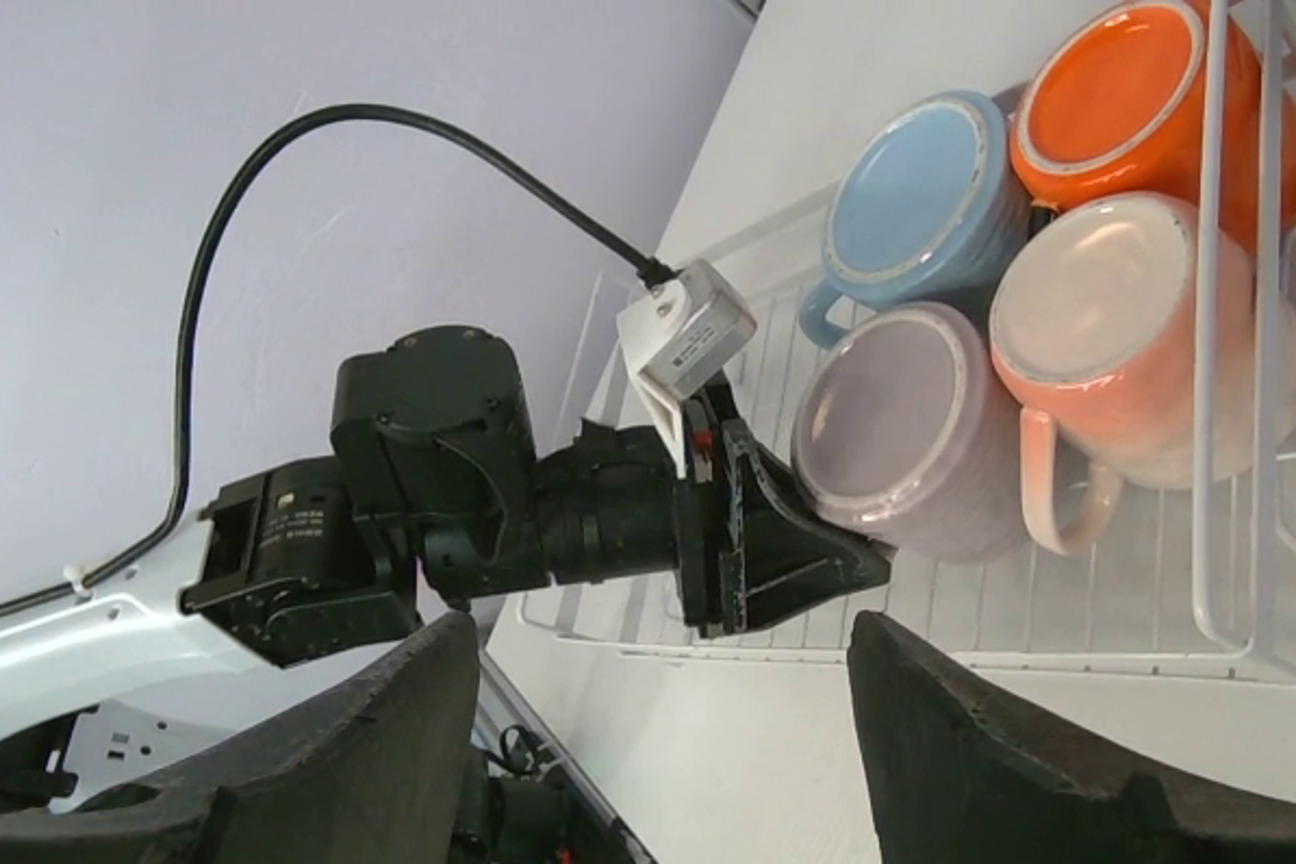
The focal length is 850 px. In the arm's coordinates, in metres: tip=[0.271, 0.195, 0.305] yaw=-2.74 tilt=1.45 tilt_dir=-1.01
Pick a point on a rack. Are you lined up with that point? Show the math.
Rack: at (1203, 580)
Spot straight below the gripper: (1279, 794)
Gap right in the picture: about 0.036 m (measured parallel to the ground, though from here the point appears left of the landing spot)
Gap up in the picture: about 0.038 m
Picture right, in the arm's axes = (cos(yaw), sin(yaw)) = (cos(-2.74), sin(-2.74)) = (-0.920, -0.391)
Picture up, in the arm's axes = (-sin(yaw), cos(yaw)) = (0.391, -0.920)
Move = gap right * picture right + gap up * picture up = 0.036 * (-0.920, -0.391) + 0.038 * (0.391, -0.920) = (-0.018, -0.049) m
Goal = tip + move = (0.271, 0.195) + (-0.018, -0.049) = (0.253, 0.146) m
Distance to move = sqrt((-0.018)^2 + (-0.049)^2) = 0.052 m
Lined up (within 0.02 m)? 0.052 >= 0.02, so no
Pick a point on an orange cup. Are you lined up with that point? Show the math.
Orange cup: at (1108, 120)
Spot straight below the gripper: (1279, 794)
Gap right in the picture: about 0.050 m (measured parallel to the ground, though from here the point appears left of the landing spot)
Gap up in the picture: about 0.224 m
Picture right, in the arm's axes = (cos(yaw), sin(yaw)) = (cos(-2.74), sin(-2.74)) = (-0.920, -0.391)
Picture up, in the arm's axes = (-sin(yaw), cos(yaw)) = (0.391, -0.920)
Move = gap right * picture right + gap up * picture up = 0.050 * (-0.920, -0.391) + 0.224 * (0.391, -0.920) = (0.042, -0.226) m
Goal = tip + move = (0.271, 0.195) + (0.042, -0.226) = (0.313, -0.031) m
Distance to move = sqrt(0.042^2 + (-0.226)^2) = 0.230 m
Lined up (within 0.02 m)? 0.230 >= 0.02, so no
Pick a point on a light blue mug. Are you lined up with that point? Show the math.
Light blue mug: at (928, 211)
Spot straight below the gripper: (1279, 794)
Gap right in the picture: about -0.026 m
Gap up in the picture: about 0.237 m
Picture right, in the arm's axes = (cos(yaw), sin(yaw)) = (cos(-2.74), sin(-2.74)) = (-0.920, -0.391)
Picture up, in the arm's axes = (-sin(yaw), cos(yaw)) = (0.391, -0.920)
Move = gap right * picture right + gap up * picture up = -0.026 * (-0.920, -0.391) + 0.237 * (0.391, -0.920) = (0.117, -0.208) m
Goal = tip + move = (0.271, 0.195) + (0.117, -0.208) = (0.388, -0.013) m
Distance to move = sqrt(0.117^2 + (-0.208)^2) = 0.239 m
Lined up (within 0.02 m)? 0.239 >= 0.02, so no
